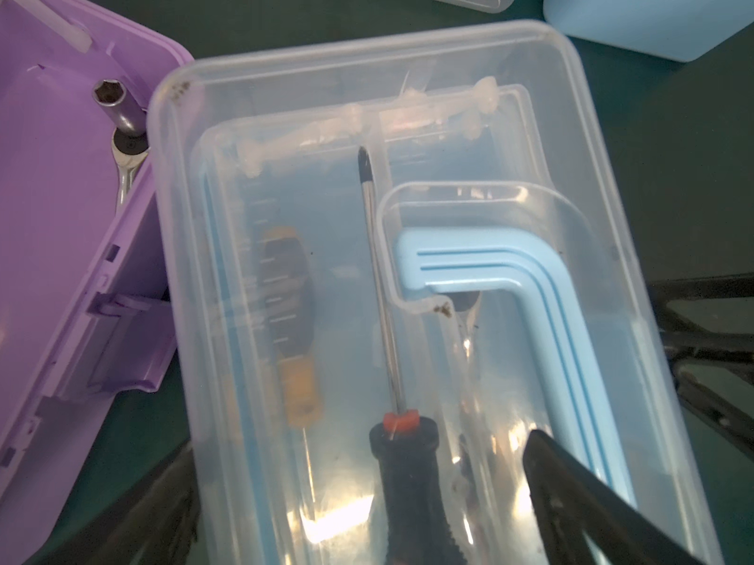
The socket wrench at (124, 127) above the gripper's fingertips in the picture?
yes
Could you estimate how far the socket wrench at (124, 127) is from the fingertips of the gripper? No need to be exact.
~213 mm
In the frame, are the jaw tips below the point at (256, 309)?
yes
